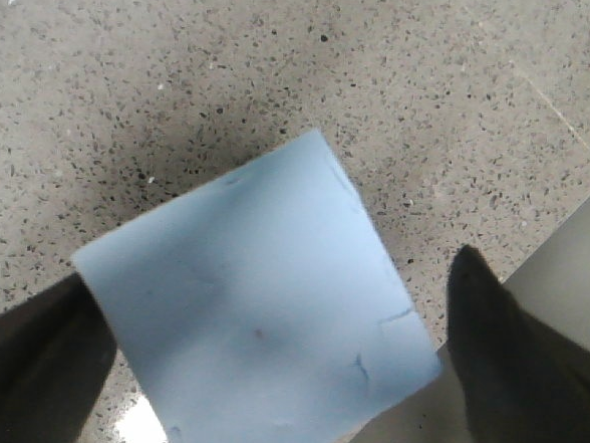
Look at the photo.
With the surface at (235, 360) as zero, what's the depth of the surface at (347, 165)? 127mm
Checking: how far is the surface at (453, 245) from my camera right now? 231mm
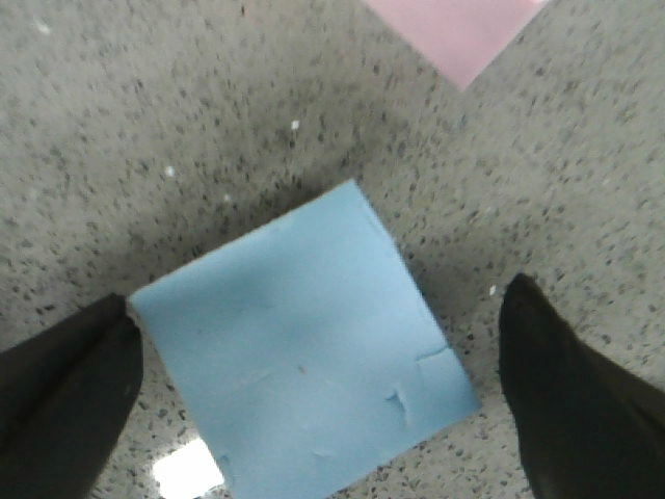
Checking: how far is the surface at (155, 239) from my camera right now? 175mm
